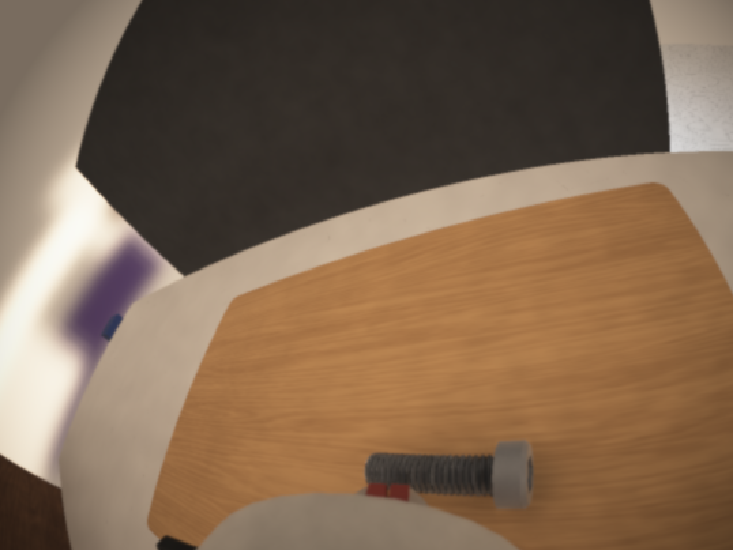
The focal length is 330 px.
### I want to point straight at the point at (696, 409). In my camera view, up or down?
up

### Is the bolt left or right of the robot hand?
right

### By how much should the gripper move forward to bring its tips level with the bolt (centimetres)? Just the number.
2.3

